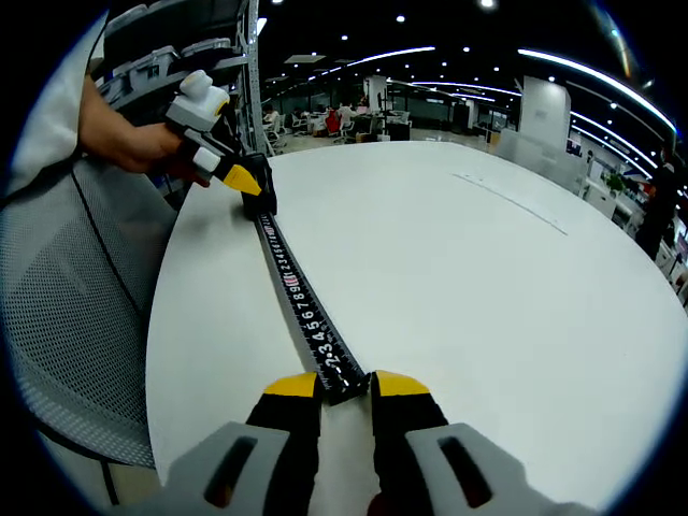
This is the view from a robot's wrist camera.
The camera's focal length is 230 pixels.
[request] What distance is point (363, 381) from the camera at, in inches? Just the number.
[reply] 4.5
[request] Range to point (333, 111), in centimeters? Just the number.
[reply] 438.6
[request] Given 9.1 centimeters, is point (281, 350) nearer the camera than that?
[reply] No
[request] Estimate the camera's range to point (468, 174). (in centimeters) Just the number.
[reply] 47.7
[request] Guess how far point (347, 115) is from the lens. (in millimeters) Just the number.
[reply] 4248
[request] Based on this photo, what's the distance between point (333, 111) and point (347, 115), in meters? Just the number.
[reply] 0.434
